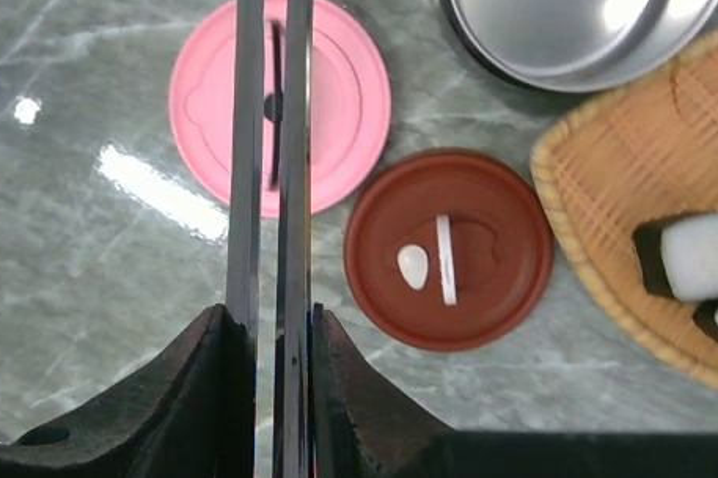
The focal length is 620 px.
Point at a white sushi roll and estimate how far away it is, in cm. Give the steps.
Location: (692, 253)
Edge pixels: (684, 214), (701, 300)
Size in pixels = sqrt((701 - 684)**2 + (300 - 214)**2) = 88 px
Physical size ~ 4.5 cm
Distance from the camera = focal length * physical size / size in pixels = 620 * 4.5 / 88 = 31.7 cm
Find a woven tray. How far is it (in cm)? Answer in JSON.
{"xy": [671, 143], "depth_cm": 31.7}
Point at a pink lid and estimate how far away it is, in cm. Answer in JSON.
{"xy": [349, 96], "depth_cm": 33.0}
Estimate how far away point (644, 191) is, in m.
0.325
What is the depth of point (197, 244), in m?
0.378
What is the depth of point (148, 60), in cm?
35.8
